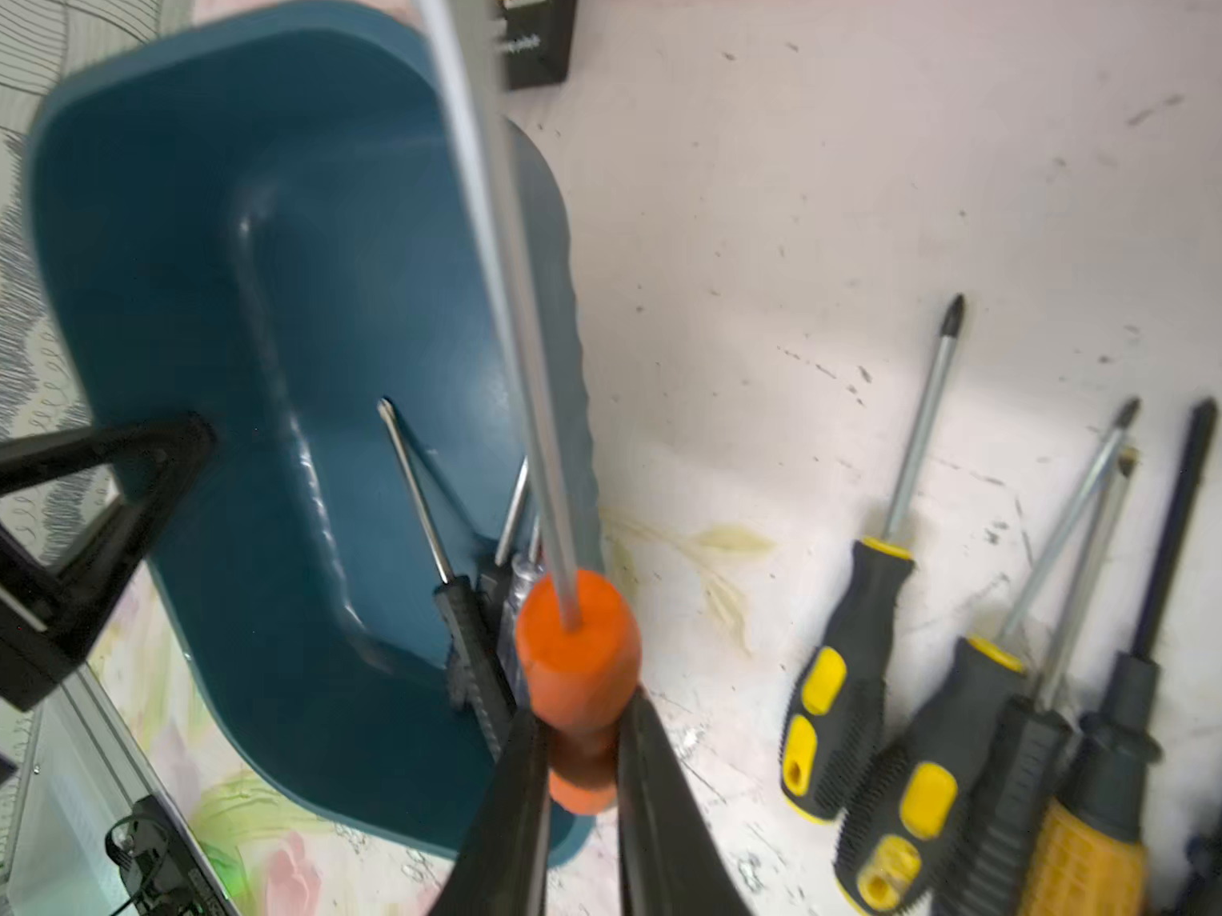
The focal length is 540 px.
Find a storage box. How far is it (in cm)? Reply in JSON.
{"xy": [165, 206], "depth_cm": 18.6}
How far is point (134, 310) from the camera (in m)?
0.185
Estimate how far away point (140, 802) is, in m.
0.410
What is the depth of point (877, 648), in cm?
16.4
